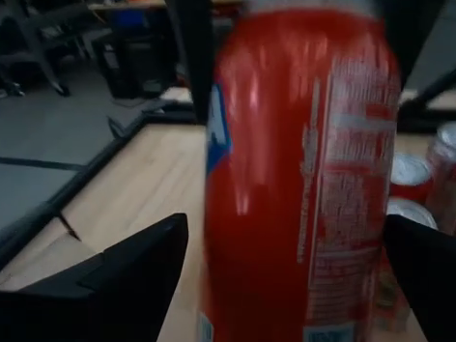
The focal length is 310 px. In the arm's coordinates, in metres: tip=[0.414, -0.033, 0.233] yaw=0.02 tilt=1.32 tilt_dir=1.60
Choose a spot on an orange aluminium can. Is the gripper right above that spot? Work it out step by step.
Orange aluminium can: pixel (306, 95)
Where the gripper would land: (288, 230)
Offset right in the picture ~ 0.005 m
Offset up in the picture ~ -0.003 m
Picture right, in the arm's axes = (cos(yaw), sin(yaw)) = (cos(0.02), sin(0.02)) = (1.000, 0.020)
Picture up, in the arm's axes = (-sin(yaw), cos(yaw)) = (-0.020, 1.000)
Move = offset right * picture right + offset up * picture up = 0.005 * (1.000, 0.020) + (-0.003) * (-0.020, 1.000) = (0.005, -0.003) m
Goal = tip + move = (0.414, -0.033) + (0.005, -0.003) = (0.419, -0.036) m
Distance to move = sqrt(0.005**2 + (-0.003)**2) = 0.006 m
Lined up (within 0.02 m)? 0.006 < 0.02, so yes
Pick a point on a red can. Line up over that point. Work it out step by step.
Red can: pixel (411, 172)
Where the gripper would land: (288, 230)
Offset right in the picture ~ 0.123 m
Offset up in the picture ~ 0.161 m
Picture right, in the arm's axes = (cos(yaw), sin(yaw)) = (cos(0.02), sin(0.02)) = (1.000, 0.020)
Picture up, in the arm's axes = (-sin(yaw), cos(yaw)) = (-0.020, 1.000)
Move = offset right * picture right + offset up * picture up = 0.123 * (1.000, 0.020) + 0.161 * (-0.020, 1.000) = (0.120, 0.163) m
Goal = tip + move = (0.414, -0.033) + (0.120, 0.163) = (0.534, 0.130) m
Distance to move = sqrt(0.120**2 + 0.163**2) = 0.202 m
Lined up before moving (within 0.02 m)? 0.202 >= 0.02, so no
